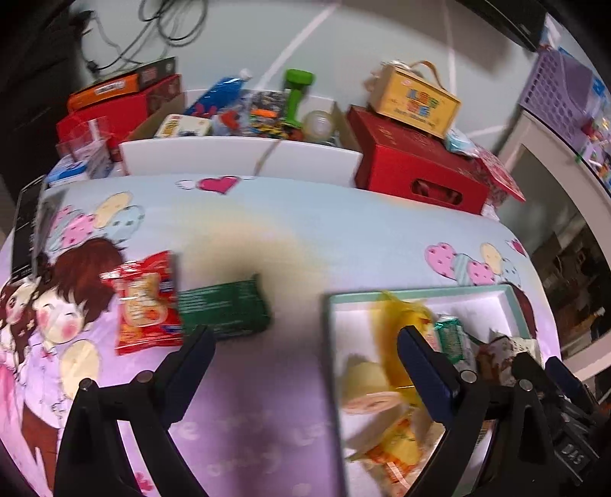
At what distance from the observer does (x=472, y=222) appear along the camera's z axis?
359mm

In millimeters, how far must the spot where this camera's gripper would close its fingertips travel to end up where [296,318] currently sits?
80

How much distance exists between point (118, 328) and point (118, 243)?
121 millimetres

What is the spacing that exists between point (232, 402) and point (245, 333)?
0.197 feet

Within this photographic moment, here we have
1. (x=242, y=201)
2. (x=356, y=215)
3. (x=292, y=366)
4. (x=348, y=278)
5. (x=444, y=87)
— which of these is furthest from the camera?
(x=444, y=87)

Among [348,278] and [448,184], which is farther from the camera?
[448,184]

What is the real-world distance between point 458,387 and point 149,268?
0.22 metres

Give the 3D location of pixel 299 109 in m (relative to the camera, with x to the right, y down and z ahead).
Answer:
(-0.014, -0.396, 0.514)

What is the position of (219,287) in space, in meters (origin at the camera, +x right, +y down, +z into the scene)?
(-0.071, 0.020, 0.186)

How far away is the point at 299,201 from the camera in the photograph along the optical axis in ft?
0.97

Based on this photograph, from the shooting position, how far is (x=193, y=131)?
14.48 inches

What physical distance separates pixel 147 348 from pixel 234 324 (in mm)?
82

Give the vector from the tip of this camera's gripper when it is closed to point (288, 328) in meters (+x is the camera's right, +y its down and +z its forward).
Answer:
(-0.014, 0.023, 0.071)

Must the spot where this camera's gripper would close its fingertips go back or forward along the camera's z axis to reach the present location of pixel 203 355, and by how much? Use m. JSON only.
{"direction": "back", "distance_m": 0.039}

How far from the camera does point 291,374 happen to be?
0.18 metres

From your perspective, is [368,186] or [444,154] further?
[444,154]

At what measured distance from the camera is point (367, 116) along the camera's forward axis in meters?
0.45

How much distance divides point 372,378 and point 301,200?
22.7 centimetres

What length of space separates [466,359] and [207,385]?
0.713 feet

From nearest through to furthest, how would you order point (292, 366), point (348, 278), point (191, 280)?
point (292, 366) → point (191, 280) → point (348, 278)

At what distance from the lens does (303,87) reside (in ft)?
1.50

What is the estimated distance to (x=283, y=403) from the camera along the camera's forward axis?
164 mm

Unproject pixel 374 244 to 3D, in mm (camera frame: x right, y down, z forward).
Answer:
(87, -23, 280)

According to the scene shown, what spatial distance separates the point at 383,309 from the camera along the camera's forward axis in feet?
0.70

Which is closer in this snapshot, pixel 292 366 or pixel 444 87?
pixel 292 366

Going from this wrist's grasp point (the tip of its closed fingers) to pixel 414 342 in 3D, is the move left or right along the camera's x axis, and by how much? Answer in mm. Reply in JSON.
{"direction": "right", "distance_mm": 48}

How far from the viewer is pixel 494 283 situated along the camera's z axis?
28.0cm
